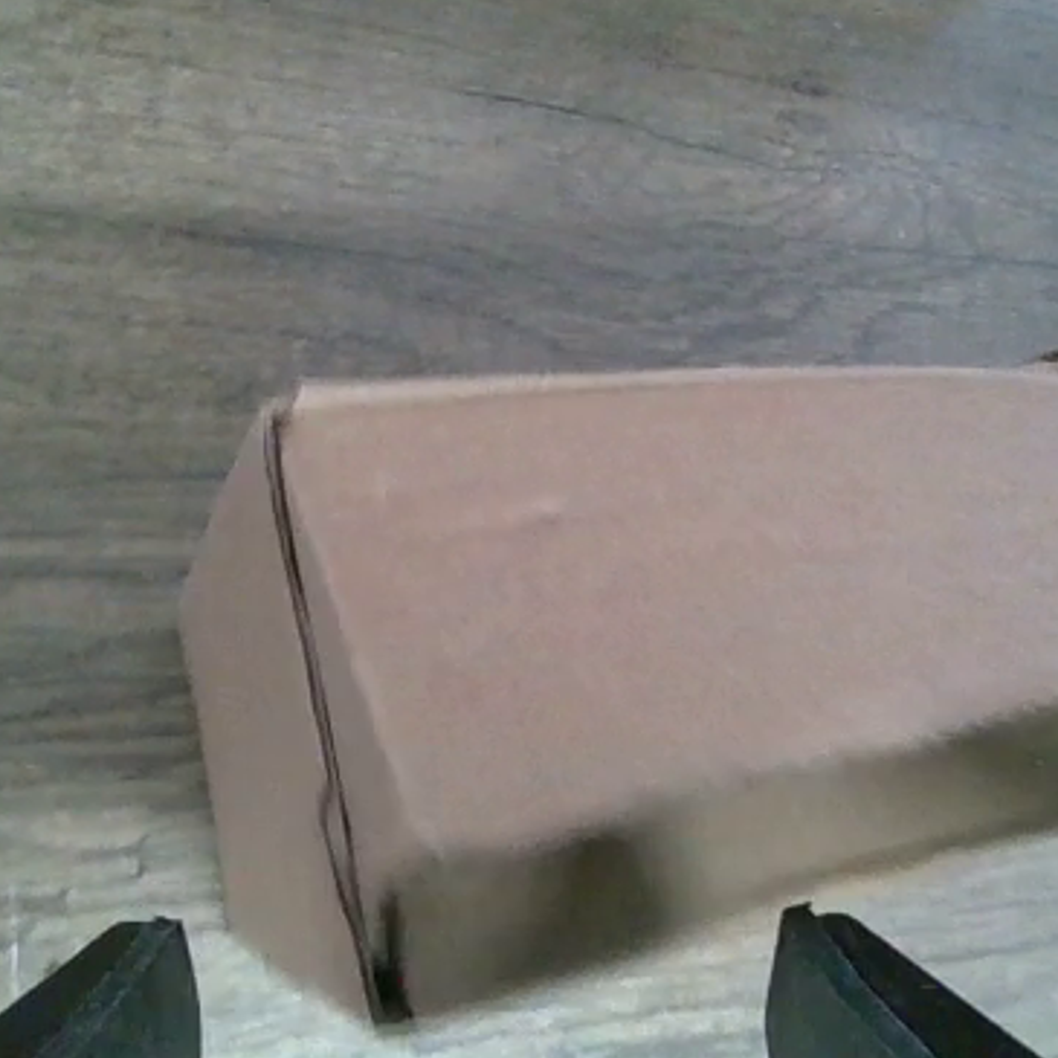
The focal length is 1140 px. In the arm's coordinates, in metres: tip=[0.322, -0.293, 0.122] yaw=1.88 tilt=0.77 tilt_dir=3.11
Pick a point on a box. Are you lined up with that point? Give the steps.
Box: pixel (578, 668)
Where the gripper would land, going straight down: (460, 978)
Offset right in the picture ≈ 0.003 m
Offset up in the picture ≈ 0.024 m
Picture right, in the arm's axes = (cos(yaw), sin(yaw)) = (cos(1.88), sin(1.88)) = (-0.304, 0.953)
Picture up, in the arm's axes = (-sin(yaw), cos(yaw)) = (-0.953, -0.304)
Move = offset right × picture right + offset up × picture up = 0.003 × (-0.304, 0.953) + 0.024 × (-0.953, -0.304) = (-0.024, -0.004) m
Goal = tip + move = (0.322, -0.293) + (-0.024, -0.004) = (0.298, -0.297) m
Distance to move = √((-0.024)² + (-0.004)²) = 0.024 m
Lined up (within 0.02 m)? 0.024 ≥ 0.02, so no
